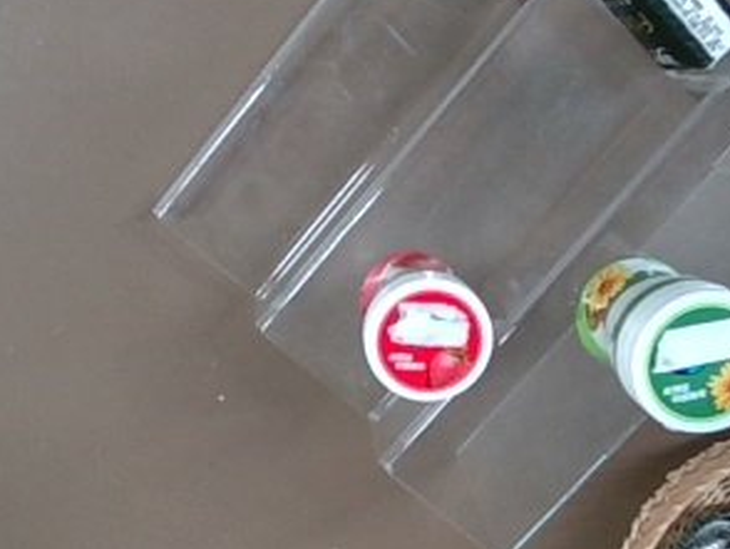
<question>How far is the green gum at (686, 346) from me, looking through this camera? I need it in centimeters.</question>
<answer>Close to 35.0 cm.</answer>
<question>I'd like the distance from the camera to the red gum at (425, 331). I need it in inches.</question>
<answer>That's 16.0 in.</answer>
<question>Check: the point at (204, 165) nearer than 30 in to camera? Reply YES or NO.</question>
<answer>YES.</answer>
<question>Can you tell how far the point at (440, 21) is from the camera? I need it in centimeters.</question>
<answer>About 55.3 cm.</answer>
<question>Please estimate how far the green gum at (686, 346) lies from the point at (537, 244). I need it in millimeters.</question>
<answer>I get 160 mm.</answer>
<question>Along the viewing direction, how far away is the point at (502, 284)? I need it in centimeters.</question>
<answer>About 49.5 cm from the camera.</answer>
